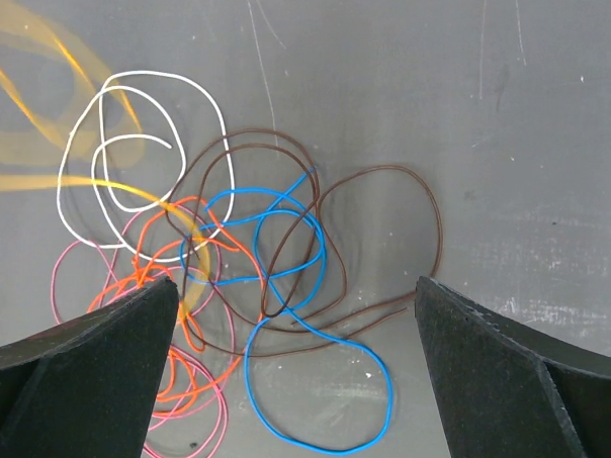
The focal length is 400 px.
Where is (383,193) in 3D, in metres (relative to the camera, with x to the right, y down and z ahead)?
(0.046, -0.021, 0.232)

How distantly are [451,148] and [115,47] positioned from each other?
254 millimetres

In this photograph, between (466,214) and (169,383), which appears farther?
(169,383)

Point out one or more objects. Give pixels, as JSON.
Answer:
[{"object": "white cable", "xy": [221, 119]}, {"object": "blue cable", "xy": [332, 451]}, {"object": "orange cable", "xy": [187, 333]}, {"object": "pink cable", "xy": [53, 279]}, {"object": "dark brown cable", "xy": [438, 223]}]

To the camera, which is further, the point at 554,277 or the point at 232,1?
the point at 232,1

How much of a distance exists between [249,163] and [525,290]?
17.8cm

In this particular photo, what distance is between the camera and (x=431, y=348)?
0.428 feet

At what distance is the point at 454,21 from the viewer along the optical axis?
0.737 feet

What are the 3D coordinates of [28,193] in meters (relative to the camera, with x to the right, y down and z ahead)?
(-0.223, -0.029, 0.316)

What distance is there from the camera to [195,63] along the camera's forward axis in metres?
0.274

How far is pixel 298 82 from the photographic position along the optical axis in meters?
0.251

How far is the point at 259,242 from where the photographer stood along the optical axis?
25.4cm

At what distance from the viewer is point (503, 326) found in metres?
0.095

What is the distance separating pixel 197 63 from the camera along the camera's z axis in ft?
0.899

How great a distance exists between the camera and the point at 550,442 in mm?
68

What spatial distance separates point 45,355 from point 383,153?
0.197m

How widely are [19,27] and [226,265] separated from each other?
276 millimetres

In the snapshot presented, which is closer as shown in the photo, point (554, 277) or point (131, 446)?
point (131, 446)
